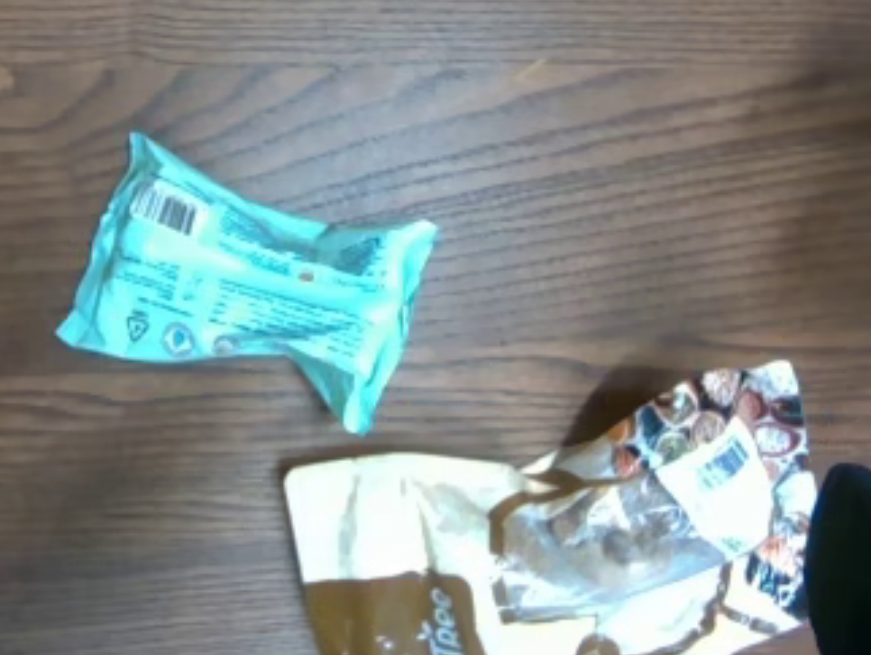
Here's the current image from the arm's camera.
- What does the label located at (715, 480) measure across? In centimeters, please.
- The label located at (715, 480): about 3.5 centimeters.
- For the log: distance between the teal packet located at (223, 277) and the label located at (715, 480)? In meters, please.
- approx 0.220 meters
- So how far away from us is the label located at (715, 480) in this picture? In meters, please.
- Roughly 0.361 meters from the viewpoint.
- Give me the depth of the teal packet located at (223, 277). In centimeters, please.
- Close to 32.8 centimeters.
